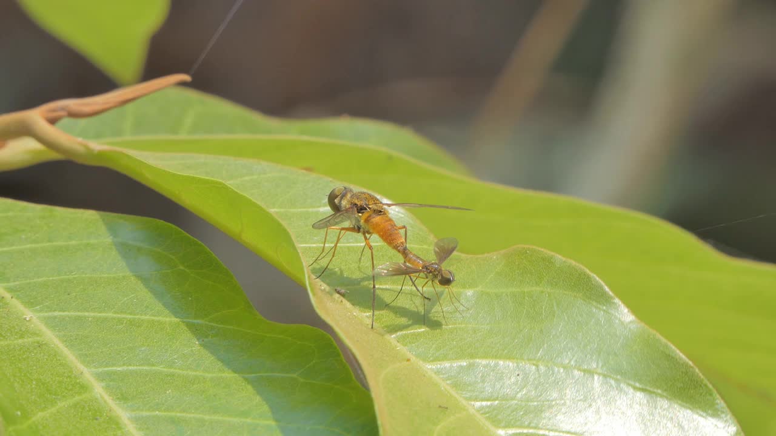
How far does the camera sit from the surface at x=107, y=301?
0.07 m
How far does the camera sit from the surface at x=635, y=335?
0.07 m
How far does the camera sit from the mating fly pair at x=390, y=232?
0.09 m
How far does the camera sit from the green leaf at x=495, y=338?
0.07 m
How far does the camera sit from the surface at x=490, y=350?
0.07 m
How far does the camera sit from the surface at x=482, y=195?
0.09 m
